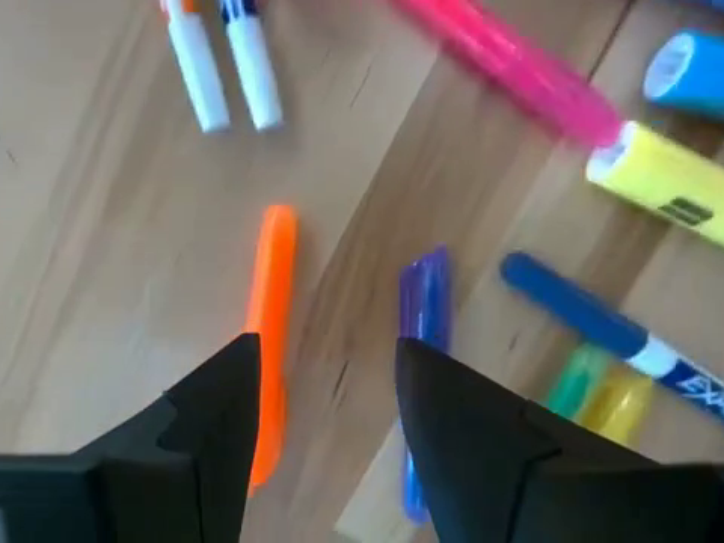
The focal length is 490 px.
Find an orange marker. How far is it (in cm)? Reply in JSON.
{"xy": [270, 326], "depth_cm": 14.9}
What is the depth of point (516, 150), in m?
0.145
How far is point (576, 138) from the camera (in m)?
0.141
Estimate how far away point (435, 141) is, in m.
0.146
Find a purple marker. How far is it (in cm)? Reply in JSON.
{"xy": [424, 326], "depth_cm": 14.7}
